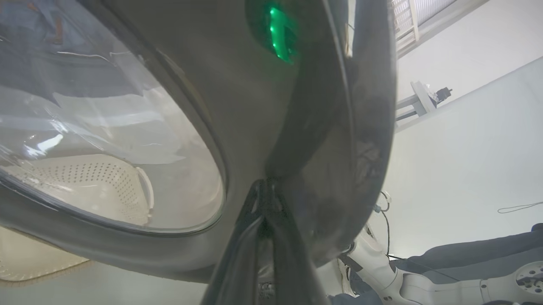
[request] Determine whether the spot at pixel <144, 290> is positioned farther from the camera than the spot at pixel <64, 281>.
A) Yes
B) No
[reply] A
[request] Could you estimate how far the spot at pixel <57, 282> is from the camera?
A) 39 centimeters
B) 60 centimeters
[reply] A
[request] Distance, the spot at pixel <57, 282> to the spot at pixel <144, 290>?
A) 17 centimeters
B) 8 centimeters
[reply] A
[request] How far from the camera would you say the spot at pixel <60, 277> is?
A) 40 centimeters
B) 140 centimeters
C) 21 centimeters
D) 75 centimeters
[reply] A
[request] Give the 3D distance separating the spot at pixel <55, 265> and the spot at pixel <60, 277>.
A) 1 centimeter
B) 3 centimeters
C) 5 centimeters
D) 2 centimeters
[reply] B
